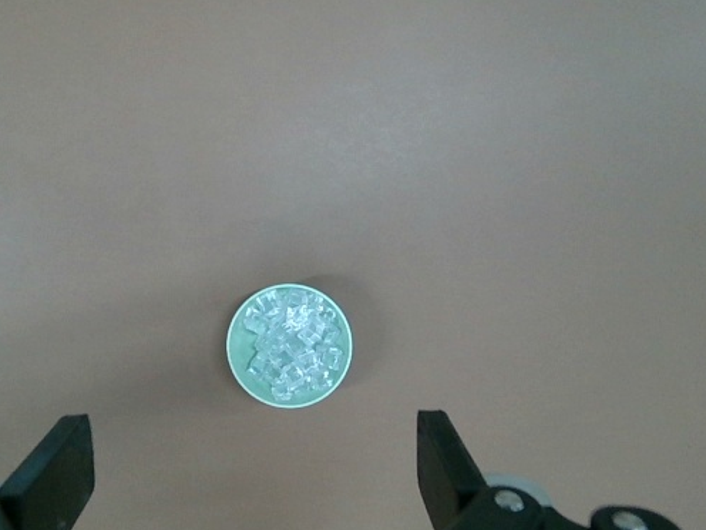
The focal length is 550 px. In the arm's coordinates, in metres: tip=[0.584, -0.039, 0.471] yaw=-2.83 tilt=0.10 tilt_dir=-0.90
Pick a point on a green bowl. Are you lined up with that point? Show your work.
Green bowl: pixel (239, 341)
Where the gripper would land: (293, 264)
Gap right in the picture: about -0.059 m
Gap up in the picture: about -0.079 m
Picture right, in the arm's axes = (cos(yaw), sin(yaw)) = (cos(-2.83), sin(-2.83)) = (-0.952, -0.307)
Picture up, in the arm's axes = (-sin(yaw), cos(yaw)) = (0.307, -0.952)
Move = gap right * picture right + gap up * picture up = -0.059 * (-0.952, -0.307) + (-0.079) * (0.307, -0.952) = (0.032, 0.093) m
Target = tip + move = (0.584, -0.039) + (0.032, 0.093) = (0.616, 0.054) m
Distance to move = sqrt(0.032^2 + 0.093^2) = 0.098 m
Lined up (within 0.02 m)? 0.098 >= 0.02, so no
